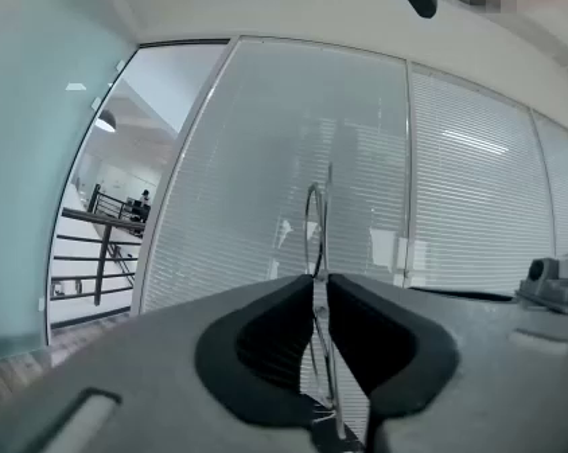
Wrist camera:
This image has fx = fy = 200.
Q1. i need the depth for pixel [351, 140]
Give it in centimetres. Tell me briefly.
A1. Estimated at 77.6 centimetres.

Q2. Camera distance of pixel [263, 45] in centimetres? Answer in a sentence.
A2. That's 85.2 centimetres.

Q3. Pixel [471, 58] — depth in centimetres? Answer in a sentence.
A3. It's about 64.2 centimetres away.

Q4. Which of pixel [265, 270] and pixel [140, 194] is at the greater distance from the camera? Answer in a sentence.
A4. Pixel [140, 194] is further away.

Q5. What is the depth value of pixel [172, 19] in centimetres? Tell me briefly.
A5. Somewhere near 89.5 centimetres.

